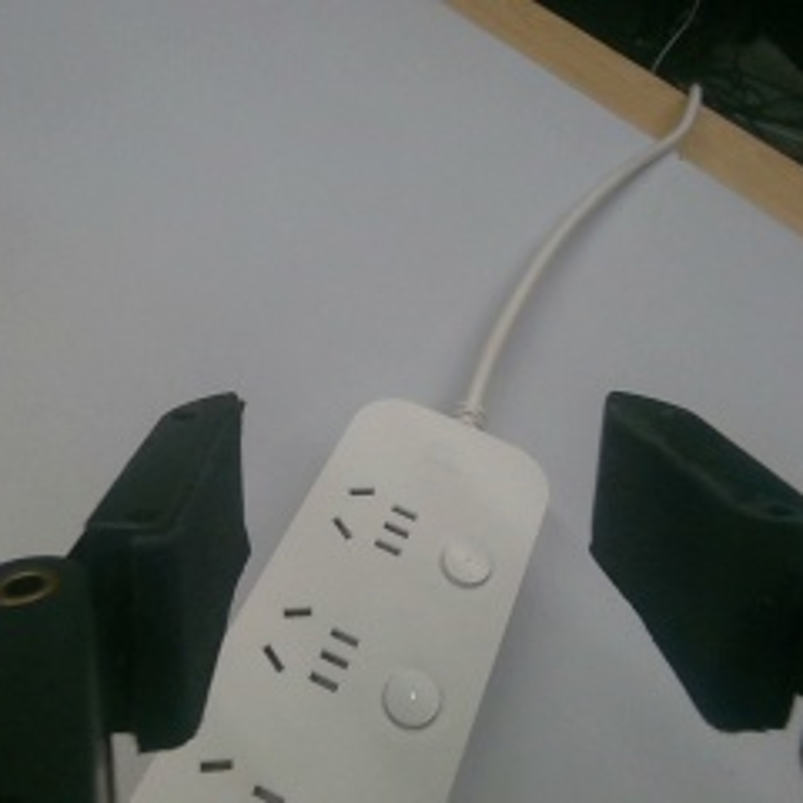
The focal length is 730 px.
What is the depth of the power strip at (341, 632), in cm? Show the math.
Actual size ~ 6.5 cm
Edges: (259, 585), (476, 711)
Apparent size = sqrt((476 - 259)**2 + (711 - 585)**2) = 251 px
Depth = focal length * actual size / apparent size = 730 * 6.5 / 251 = 18.9 cm
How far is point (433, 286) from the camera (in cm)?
32.0
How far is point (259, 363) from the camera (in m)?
0.285
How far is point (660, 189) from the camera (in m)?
0.380
